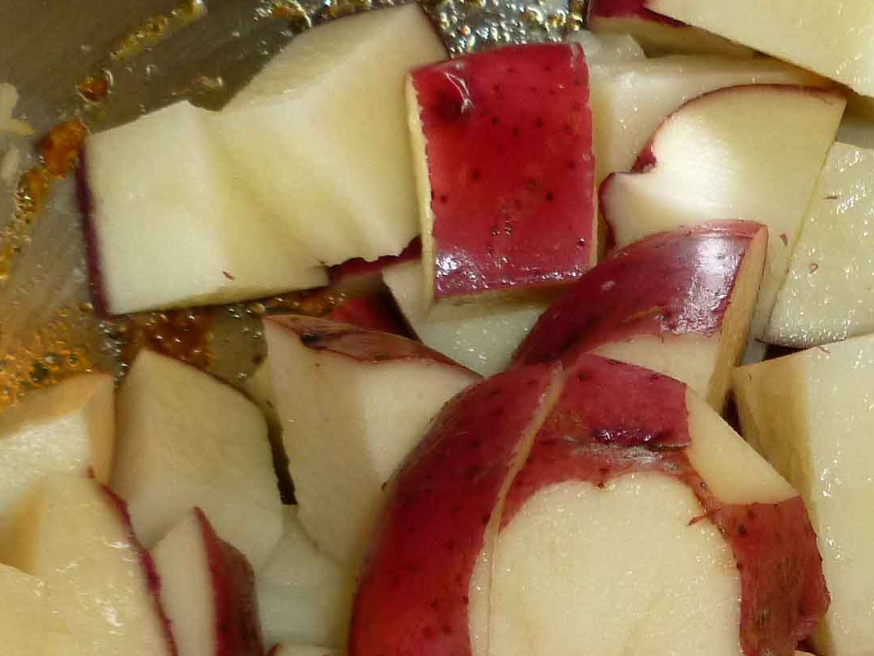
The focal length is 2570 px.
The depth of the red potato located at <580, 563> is 26cm.
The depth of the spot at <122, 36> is 32cm.
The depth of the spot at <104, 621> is 28cm.
